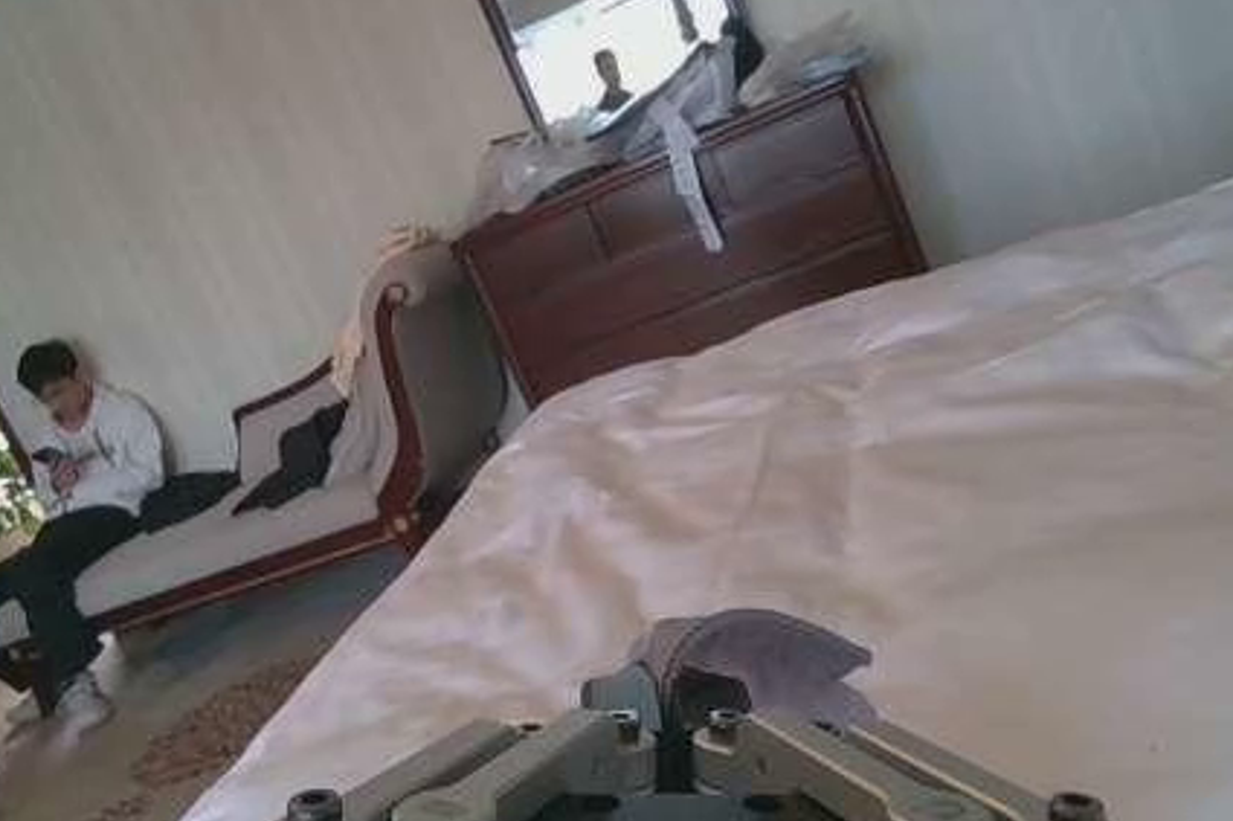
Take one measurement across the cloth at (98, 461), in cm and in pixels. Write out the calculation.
Physical size ≈ 44.2 cm
Opposite edges: (96, 387), (100, 506)
Size in the image = √((100 − 96)² + (506 − 387)²) = 119 px
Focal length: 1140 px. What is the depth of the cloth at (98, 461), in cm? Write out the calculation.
Depth = focal length × physical size ÷ size in the image = 1140 × 44.2 ÷ 119 = 423.4 cm
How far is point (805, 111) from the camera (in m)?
2.86
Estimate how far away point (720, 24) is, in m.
3.27
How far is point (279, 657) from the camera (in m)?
3.31
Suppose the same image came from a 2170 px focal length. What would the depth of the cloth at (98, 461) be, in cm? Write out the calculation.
Depth = focal length × physical size ÷ size in the image = 2170 × 44.2 ÷ 119 = 806.0 cm
